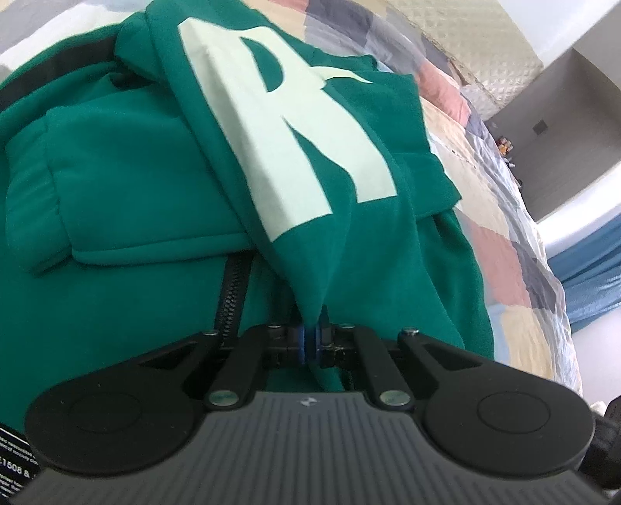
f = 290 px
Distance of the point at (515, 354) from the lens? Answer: 31.8 centimeters
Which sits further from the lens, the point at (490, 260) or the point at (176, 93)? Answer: The point at (490, 260)
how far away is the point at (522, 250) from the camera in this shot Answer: 56.7 centimeters
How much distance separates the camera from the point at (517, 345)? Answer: 33.5 centimeters
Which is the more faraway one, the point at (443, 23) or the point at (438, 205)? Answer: The point at (443, 23)
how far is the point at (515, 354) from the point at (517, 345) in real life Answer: 2.5 centimeters
